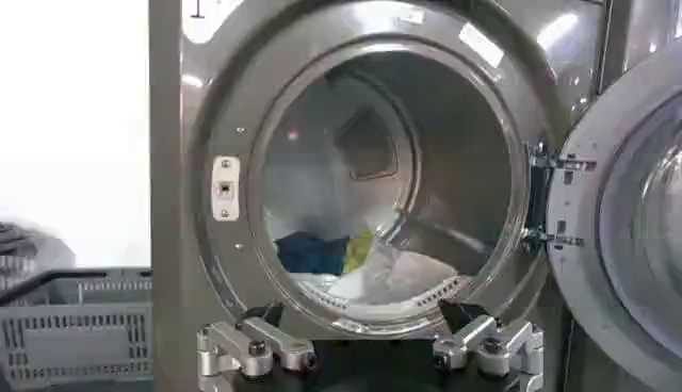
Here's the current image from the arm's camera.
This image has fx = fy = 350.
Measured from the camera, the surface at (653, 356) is 7.9 cm away.
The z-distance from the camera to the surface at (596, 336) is 8.2 cm.
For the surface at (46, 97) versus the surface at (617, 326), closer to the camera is the surface at (617, 326).
